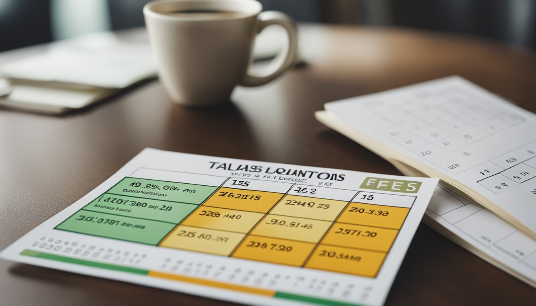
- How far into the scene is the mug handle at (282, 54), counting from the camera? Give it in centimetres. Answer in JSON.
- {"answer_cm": 55}
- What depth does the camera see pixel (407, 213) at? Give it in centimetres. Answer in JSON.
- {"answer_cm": 36}
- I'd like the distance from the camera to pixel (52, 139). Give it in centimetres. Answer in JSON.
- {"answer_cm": 48}
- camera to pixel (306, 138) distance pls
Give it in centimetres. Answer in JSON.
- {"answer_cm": 48}
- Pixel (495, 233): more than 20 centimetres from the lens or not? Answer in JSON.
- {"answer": true}
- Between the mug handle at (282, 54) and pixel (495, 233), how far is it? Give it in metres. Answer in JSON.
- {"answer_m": 0.25}
